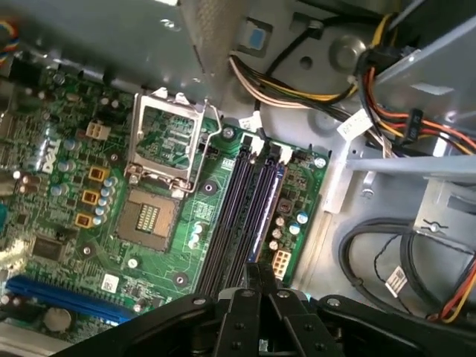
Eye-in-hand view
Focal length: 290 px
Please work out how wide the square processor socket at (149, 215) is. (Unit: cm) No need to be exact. 4 centimetres
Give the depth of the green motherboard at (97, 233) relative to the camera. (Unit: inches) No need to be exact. 9 inches
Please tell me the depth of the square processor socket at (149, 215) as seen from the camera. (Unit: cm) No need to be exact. 22 centimetres
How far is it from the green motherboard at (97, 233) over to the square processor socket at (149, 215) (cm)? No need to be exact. 4 centimetres
